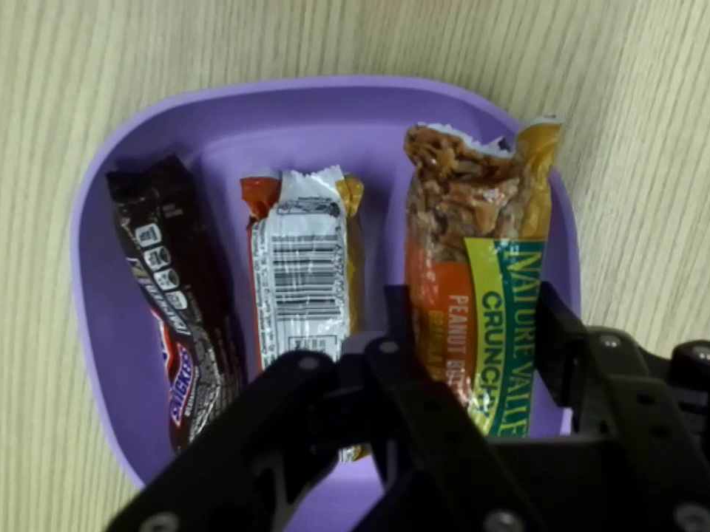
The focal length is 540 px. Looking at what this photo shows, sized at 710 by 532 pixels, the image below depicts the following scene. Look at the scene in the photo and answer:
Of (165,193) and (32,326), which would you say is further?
(32,326)

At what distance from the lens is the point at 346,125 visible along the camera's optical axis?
0.206m

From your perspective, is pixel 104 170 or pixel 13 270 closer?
pixel 104 170

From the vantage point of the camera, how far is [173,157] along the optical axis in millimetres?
204

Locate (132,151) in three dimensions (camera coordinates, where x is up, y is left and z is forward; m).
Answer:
(0.042, 0.081, 0.199)

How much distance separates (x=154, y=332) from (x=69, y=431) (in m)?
0.073

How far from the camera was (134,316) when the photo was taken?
0.229m

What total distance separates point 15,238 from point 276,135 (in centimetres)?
12.6

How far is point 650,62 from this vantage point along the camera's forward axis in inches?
7.45

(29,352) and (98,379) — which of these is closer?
(98,379)

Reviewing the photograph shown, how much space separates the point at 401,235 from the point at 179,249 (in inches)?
3.31

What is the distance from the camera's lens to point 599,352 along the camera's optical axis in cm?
11.5

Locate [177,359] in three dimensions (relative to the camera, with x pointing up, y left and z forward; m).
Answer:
(-0.038, 0.073, 0.224)

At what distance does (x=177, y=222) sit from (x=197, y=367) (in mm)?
58

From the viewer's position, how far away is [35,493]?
0.896 ft

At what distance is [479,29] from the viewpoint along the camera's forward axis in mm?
194

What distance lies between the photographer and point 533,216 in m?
0.143
